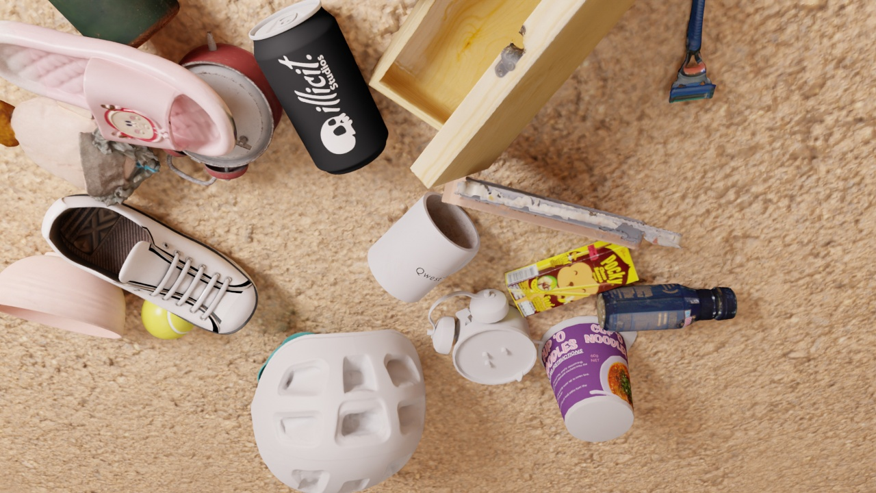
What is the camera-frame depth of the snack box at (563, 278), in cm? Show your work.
Opposite edges: (510, 295), (631, 257)
Actual size across the line of sight ≈ 15.3 cm
Size in pixels = √((631 - 510)² + (295 - 257)²) = 127 px
Focal length ≈ 630 px
Distance = focal length × actual size / size in pixels = 630 × 15.3 / 127 = 75.9 cm
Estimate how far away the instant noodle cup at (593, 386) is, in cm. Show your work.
Opposite edges: (587, 316), (587, 441)
Actual size across the line of sight ≈ 16.0 cm
Size in pixels = 441 - 316 = 125 px
Distance = focal length × actual size / size in pixels = 630 × 16.0 / 125 = 80.6 cm
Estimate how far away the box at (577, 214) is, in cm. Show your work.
Opposite edges: (445, 187), (680, 246)
Actual size across the line of sight ≈ 24.5 cm
Size in pixels = √((680 - 445)² + (246 - 187)²) = 242 px
Distance = focal length × actual size / size in pixels = 630 × 24.5 / 242 = 63.8 cm
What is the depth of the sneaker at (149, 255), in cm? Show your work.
Opposite edges: (49, 209), (254, 311)
Actual size across the line of sight ≈ 25.3 cm
Size in pixels = √((254 - 49)² + (311 - 209)²) = 229 px
Distance = focal length × actual size / size in pixels = 630 × 25.3 / 229 = 69.6 cm
